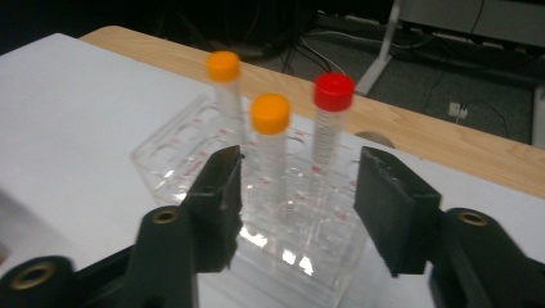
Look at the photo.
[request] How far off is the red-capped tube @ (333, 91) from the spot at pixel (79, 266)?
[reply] about 22.1 centimetres
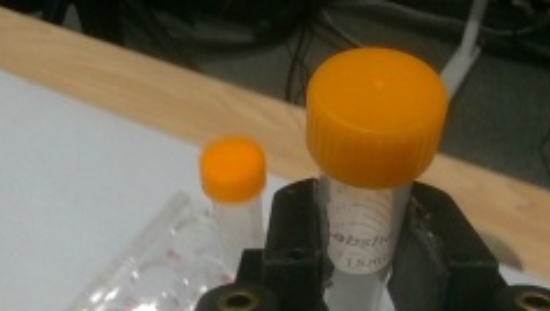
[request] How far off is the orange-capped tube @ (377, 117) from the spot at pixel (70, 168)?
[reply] about 31.2 centimetres
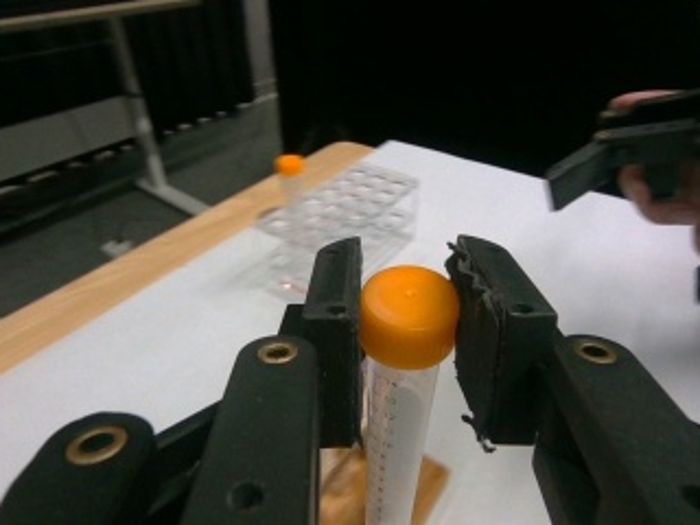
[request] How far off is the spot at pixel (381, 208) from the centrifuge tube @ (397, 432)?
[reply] about 32.4 centimetres
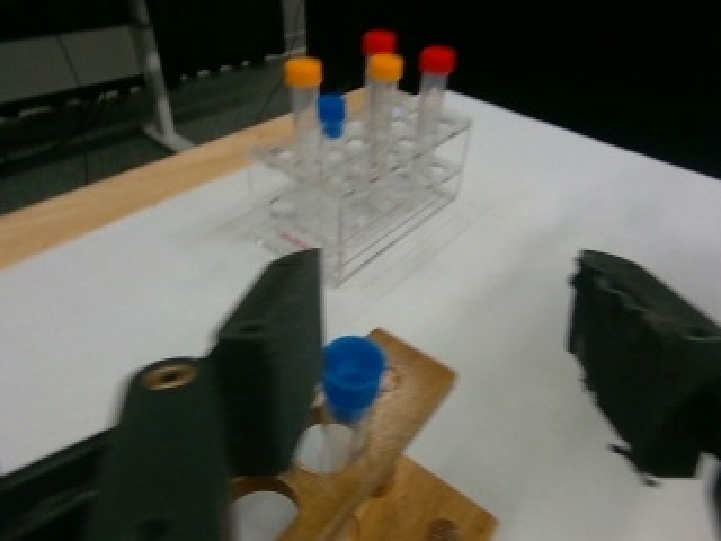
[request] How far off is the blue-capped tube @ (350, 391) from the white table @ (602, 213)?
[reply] about 37.0 centimetres
